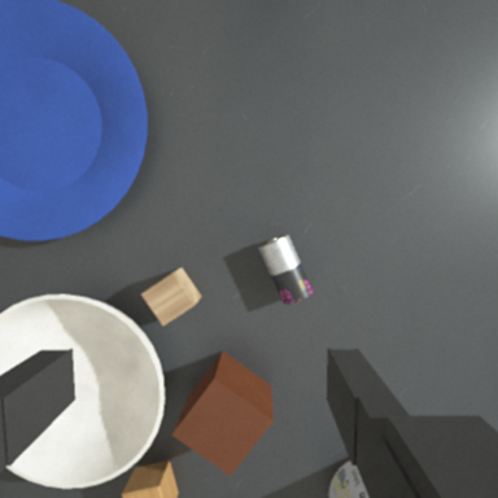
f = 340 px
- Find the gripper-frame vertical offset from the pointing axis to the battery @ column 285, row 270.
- Estimate: 0.017 m up.
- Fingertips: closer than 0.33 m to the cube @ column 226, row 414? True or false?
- true
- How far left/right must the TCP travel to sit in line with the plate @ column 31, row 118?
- It's 0.161 m to the left.
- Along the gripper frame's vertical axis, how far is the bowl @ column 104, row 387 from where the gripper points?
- Shift 0.088 m down to line up.
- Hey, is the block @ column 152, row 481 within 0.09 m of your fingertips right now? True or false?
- false
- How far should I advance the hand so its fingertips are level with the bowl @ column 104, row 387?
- About 0.158 m.
